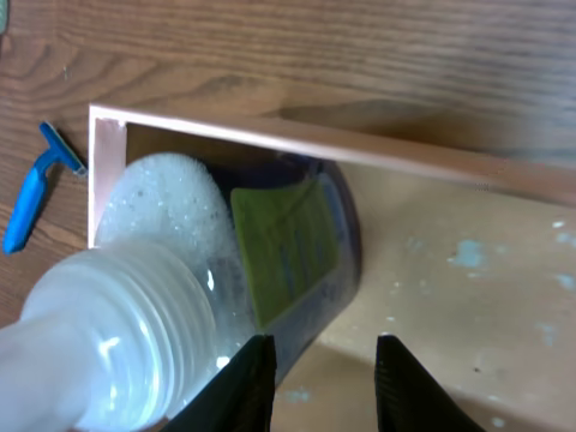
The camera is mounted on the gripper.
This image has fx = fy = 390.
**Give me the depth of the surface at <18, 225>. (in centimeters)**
Depth: 29.3cm.

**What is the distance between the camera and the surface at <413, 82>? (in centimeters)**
The depth is 16.4cm.

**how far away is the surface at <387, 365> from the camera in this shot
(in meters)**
The depth is 0.080m.

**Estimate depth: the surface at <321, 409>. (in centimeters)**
It's roughly 21.7cm from the lens.

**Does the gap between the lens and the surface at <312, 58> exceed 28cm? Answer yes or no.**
no

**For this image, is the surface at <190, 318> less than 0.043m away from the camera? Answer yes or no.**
no

